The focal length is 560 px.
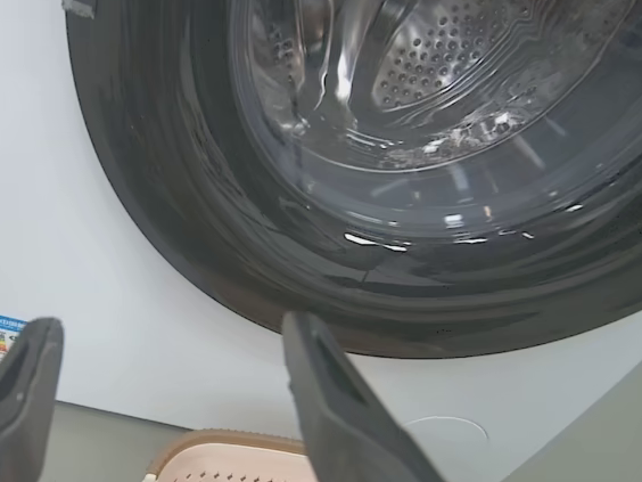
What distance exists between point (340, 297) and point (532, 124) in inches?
7.81

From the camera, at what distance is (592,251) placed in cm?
49.4

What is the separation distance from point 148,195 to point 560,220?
32.5cm

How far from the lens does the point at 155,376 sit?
597mm

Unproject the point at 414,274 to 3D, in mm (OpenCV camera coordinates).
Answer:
(75, 28, 502)

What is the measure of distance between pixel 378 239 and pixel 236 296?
0.127m

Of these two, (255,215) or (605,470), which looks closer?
(255,215)

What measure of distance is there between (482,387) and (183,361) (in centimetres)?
31.3

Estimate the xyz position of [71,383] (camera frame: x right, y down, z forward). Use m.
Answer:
(-0.286, 0.165, 0.600)

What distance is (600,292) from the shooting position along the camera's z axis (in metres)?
0.511

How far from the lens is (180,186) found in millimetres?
428

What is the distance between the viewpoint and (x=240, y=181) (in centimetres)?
44.4

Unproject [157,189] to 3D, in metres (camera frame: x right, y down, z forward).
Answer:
(-0.126, -0.041, 0.426)

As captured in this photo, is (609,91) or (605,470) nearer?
(609,91)

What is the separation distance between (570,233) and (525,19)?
6.44 inches

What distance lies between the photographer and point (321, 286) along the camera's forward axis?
488 mm

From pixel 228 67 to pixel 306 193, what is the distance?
0.384 ft

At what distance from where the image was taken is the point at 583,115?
48.7cm

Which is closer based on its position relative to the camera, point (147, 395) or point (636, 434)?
point (147, 395)

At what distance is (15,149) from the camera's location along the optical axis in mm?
437

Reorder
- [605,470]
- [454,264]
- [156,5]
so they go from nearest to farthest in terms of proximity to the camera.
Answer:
[156,5], [454,264], [605,470]

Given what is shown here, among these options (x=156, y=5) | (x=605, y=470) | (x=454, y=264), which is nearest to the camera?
(x=156, y=5)

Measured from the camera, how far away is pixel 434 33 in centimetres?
45.3
